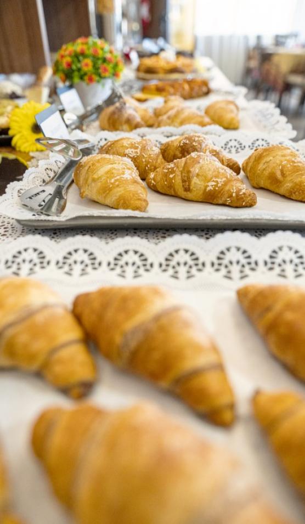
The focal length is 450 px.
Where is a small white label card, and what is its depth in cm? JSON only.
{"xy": [52, 123], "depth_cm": 68.0}
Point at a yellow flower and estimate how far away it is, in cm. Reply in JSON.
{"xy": [26, 127], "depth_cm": 80.4}
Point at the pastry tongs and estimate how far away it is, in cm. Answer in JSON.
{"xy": [62, 179], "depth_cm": 63.8}
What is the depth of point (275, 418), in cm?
34.3
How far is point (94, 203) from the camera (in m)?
0.619
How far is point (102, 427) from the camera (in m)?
0.329
